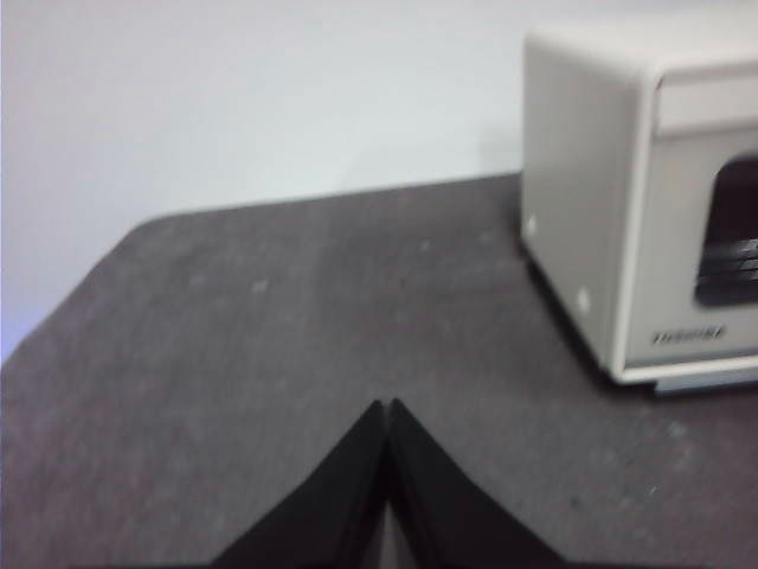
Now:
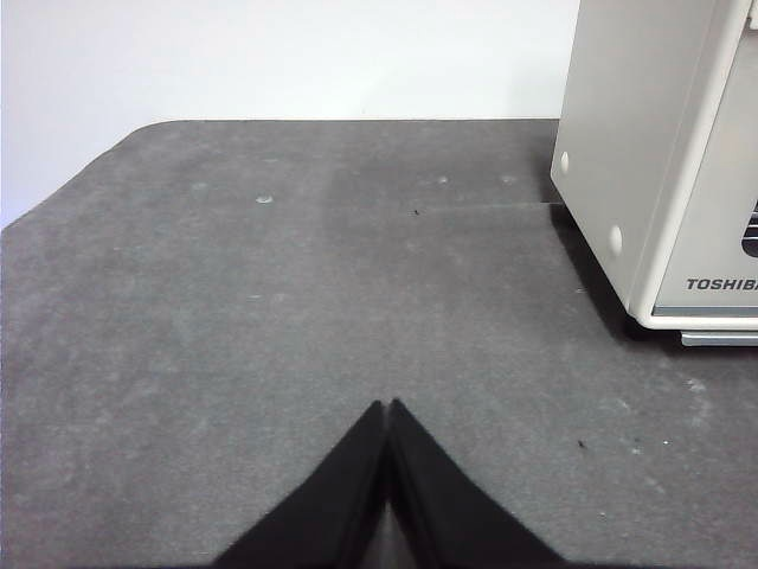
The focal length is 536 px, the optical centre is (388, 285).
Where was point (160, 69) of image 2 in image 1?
[151, 170]
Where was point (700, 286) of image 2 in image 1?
[664, 338]
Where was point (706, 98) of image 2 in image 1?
[636, 182]
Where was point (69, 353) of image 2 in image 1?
[90, 464]
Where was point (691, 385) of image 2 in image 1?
[672, 431]
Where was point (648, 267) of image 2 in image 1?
[614, 326]
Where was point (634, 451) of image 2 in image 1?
[624, 502]
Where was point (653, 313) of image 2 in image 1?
[625, 367]
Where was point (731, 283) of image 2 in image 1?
[692, 333]
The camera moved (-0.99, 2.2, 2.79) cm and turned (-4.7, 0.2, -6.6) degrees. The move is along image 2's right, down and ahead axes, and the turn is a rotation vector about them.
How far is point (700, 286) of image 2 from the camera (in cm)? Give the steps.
Match in image 1: (664, 338)
Lens distortion: small
Corrected for the turn = (664, 338) rotated by (4.7, -0.2, 6.6) degrees = (654, 325)
Shift in x = 654 - 700 = -46 px
Pixels from centre = 654 - 388 = 266 px
Depth = (focal length · move right - pixels from centre · move ahead) / shift = (536 · (-0.99) - 266 · 2.79) / (-46) = (-530.64 - 742.14) / (-46) = -1272.78 / (-46) = 27.7 cm
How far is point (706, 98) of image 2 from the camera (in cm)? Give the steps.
Match in image 1: (636, 182)
Lens distortion: small
Corrected for the turn = (636, 182) rotated by (4.7, -0.2, 6.6) degrees = (651, 166)
Shift in y = 166 - 98 = 68 px
Pixels from centre = 166 - 285 = -119 px
Depth = (focal length · move down - pixels from centre · move ahead) / shift = (536 · 2.2 - (-119) · 2.79) / 68 = (1179.2 - (-332.01)) / 68 = 1511.21 / 68 = 22.2 cm
